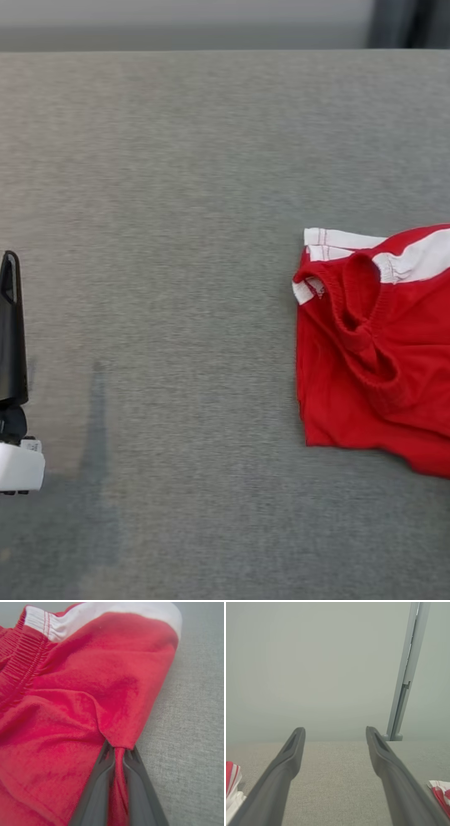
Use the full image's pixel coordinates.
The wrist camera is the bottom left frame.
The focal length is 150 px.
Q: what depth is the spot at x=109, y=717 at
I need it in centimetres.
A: The depth is 10.5 centimetres.
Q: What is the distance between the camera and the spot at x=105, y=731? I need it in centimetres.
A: About 9.7 centimetres from the camera.
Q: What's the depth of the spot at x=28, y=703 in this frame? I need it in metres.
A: Close to 0.120 metres.
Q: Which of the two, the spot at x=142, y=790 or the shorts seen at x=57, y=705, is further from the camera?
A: The shorts seen at x=57, y=705.
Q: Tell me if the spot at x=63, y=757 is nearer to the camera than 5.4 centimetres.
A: no
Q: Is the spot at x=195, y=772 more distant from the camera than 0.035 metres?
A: yes
